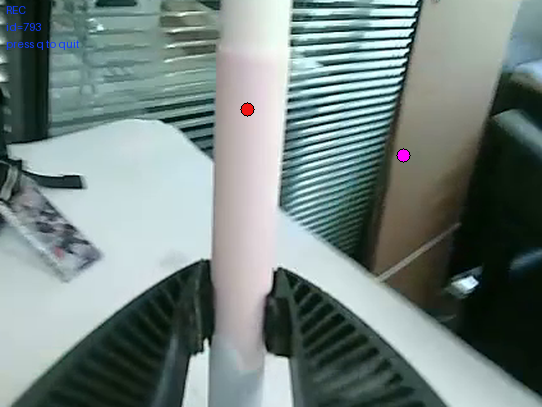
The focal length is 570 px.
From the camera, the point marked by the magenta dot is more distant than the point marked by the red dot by 118.1 centimetres.
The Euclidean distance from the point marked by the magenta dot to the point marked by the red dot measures 122.2 centimetres.
